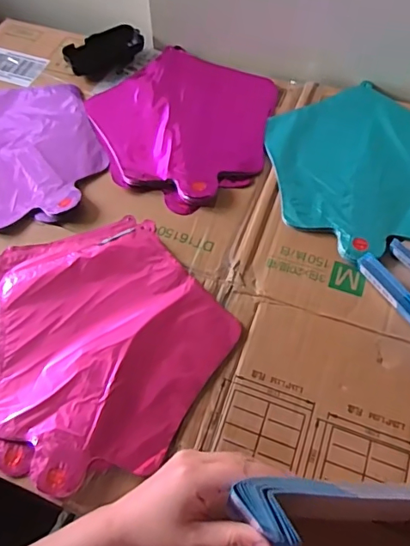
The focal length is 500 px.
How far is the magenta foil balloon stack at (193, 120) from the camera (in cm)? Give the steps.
Edges: (84, 104), (277, 104)
Physical size ≈ 23.8 cm
Size in pixels = 277 - 84 = 193 px
Distance = focal length × physical size / size in pixels = 500 × 23.8 / 193 = 61.7 cm
